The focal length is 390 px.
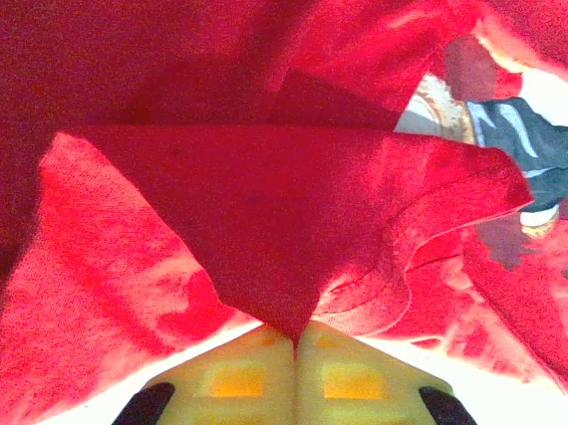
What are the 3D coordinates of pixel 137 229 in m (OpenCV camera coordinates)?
(-0.052, 0.006, 0.139)

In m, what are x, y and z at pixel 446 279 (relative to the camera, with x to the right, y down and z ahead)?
(0.086, 0.035, 0.203)

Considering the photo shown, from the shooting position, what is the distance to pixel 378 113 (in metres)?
0.175

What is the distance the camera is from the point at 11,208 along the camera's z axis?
0.129 metres

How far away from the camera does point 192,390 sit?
0.206 ft

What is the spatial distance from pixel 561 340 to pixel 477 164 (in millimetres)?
181

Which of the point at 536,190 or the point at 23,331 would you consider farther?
the point at 536,190

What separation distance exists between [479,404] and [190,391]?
256 millimetres

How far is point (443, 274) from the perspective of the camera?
0.202m

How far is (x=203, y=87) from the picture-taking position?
144 millimetres

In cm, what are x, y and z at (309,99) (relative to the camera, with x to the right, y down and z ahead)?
(1.1, -4.8, 16.2)

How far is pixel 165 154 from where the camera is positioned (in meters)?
0.134

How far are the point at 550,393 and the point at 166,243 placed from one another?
0.286 meters

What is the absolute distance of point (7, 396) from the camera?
13.4cm

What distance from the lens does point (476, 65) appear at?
19.4 cm

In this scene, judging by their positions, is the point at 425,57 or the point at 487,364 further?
the point at 487,364

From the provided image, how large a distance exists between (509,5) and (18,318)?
0.819ft

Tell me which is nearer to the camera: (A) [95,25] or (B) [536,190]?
(A) [95,25]

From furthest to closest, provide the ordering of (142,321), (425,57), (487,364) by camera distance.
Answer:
1. (487,364)
2. (425,57)
3. (142,321)

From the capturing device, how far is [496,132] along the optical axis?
0.208 m

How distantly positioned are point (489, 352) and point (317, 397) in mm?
206

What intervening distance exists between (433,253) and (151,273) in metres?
0.136

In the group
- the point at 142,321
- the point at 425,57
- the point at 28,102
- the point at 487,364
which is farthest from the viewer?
the point at 487,364
